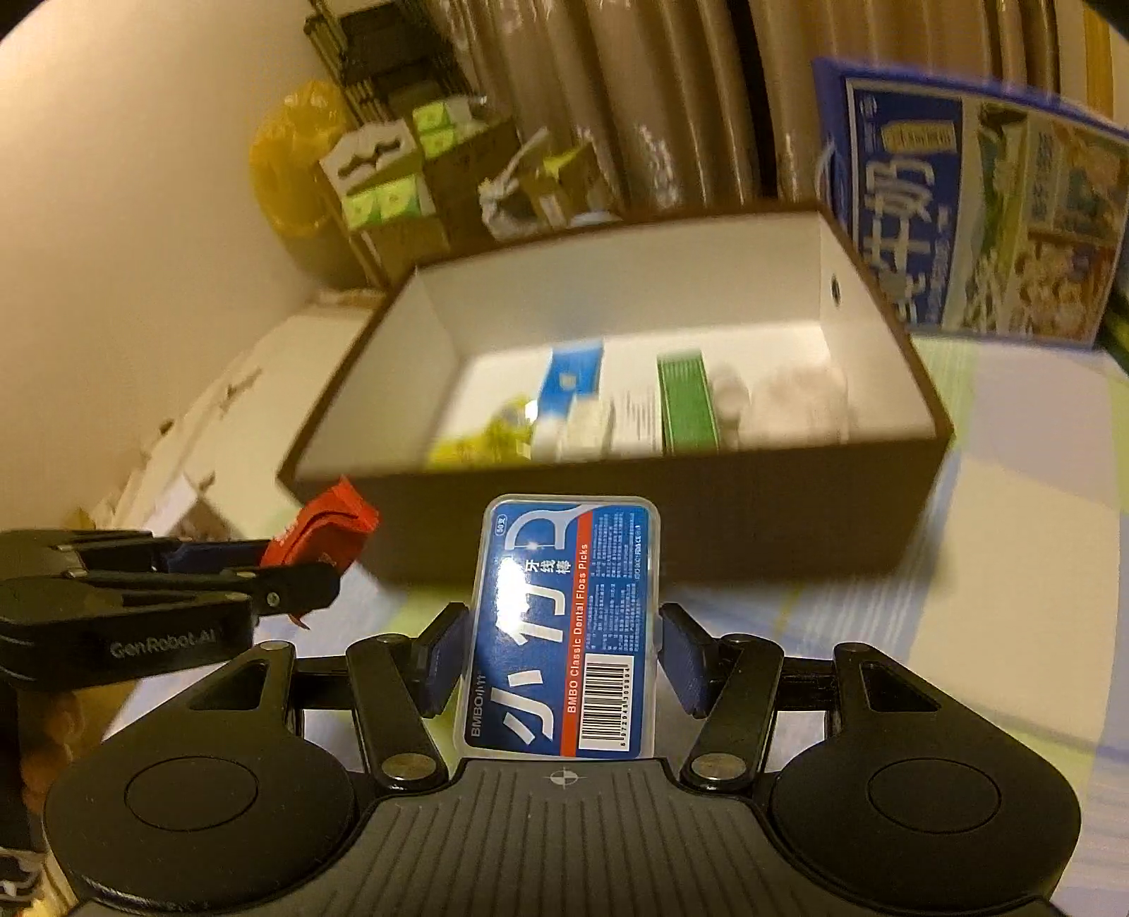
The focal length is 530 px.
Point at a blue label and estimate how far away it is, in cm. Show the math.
Location: (558, 670)
Endpoints: (476, 624), (648, 632)
Apparent size = √((648 - 476)² + (632 - 624)²) = 172 px
Actual size ≈ 4.4 cm
Distance = focal length × actual size / apparent size = 530 × 4.4 / 172 = 13.6 cm
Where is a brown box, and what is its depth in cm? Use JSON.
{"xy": [770, 269], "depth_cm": 37.5}
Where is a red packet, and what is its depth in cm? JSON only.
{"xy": [331, 530], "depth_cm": 20.1}
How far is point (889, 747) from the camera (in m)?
0.054
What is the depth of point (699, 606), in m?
0.290
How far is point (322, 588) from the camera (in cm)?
19.6
